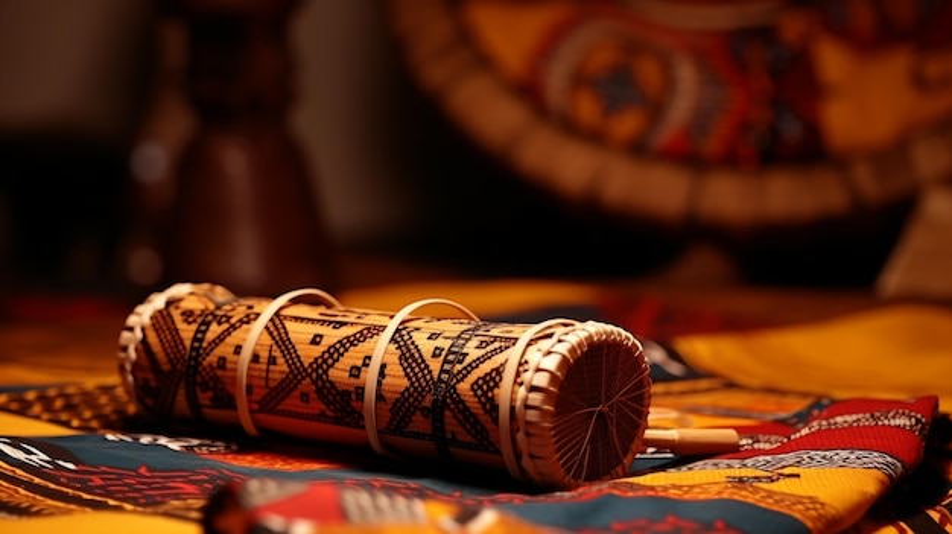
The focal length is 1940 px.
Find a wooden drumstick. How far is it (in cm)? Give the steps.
Position in the image: (692, 440)
Endpoints: (642, 440), (739, 441)
Span in pixels = √((739 - 642)² + (441 - 440)²) = 97 px
True span ≈ 4.2 cm
Distance = focal length × true span / span in pixels = 1940 × 4.2 / 97 = 84.0 cm
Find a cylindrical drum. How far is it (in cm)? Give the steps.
Position in the image: (393, 379)
Endpoints: (123, 343), (644, 411)
Span in pixels = √((644 - 123)² + (411 - 343)²) = 525 px
True span ≈ 21.8 cm
Distance = focal length × true span / span in pixels = 1940 × 21.8 / 525 = 80.6 cm
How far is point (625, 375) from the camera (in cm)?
80.0
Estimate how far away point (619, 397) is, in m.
0.80
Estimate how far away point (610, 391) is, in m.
0.79
